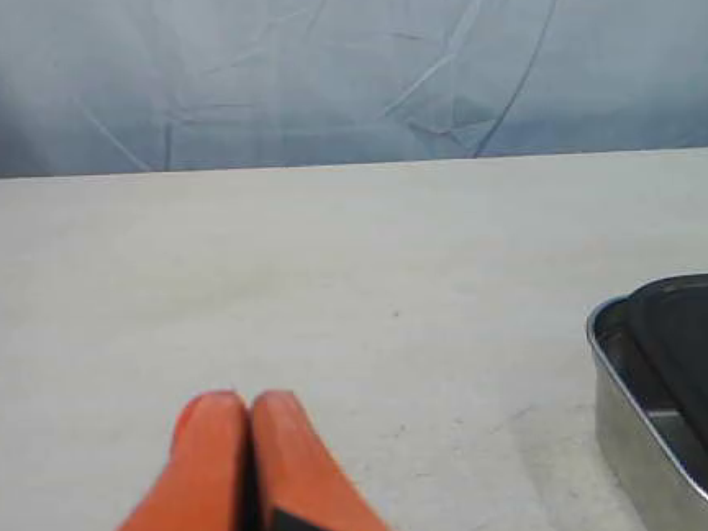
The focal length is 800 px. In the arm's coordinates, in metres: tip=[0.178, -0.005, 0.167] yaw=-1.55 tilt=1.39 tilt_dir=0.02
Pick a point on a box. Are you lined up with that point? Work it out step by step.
Box: at (676, 507)
Spot straight below the gripper: below the picture
Offset right in the picture ≈ 0.156 m
Offset up in the picture ≈ 0.119 m
Picture right, in the arm's axes = (cos(yaw), sin(yaw)) = (cos(-1.55), sin(-1.55)) = (0.021, -1.000)
Picture up, in the arm's axes = (-sin(yaw), cos(yaw)) = (1.000, 0.021)
Move = offset right × picture right + offset up × picture up = 0.156 × (0.021, -1.000) + 0.119 × (1.000, 0.021) = (0.122, -0.154) m
New position = tip + move = (0.178, -0.005) + (0.122, -0.154) = (0.300, -0.159) m
Distance to move = √(0.122² + (-0.154)²) = 0.196 m
Lined up (within 0.02 m)? 0.196 ≥ 0.02, so no
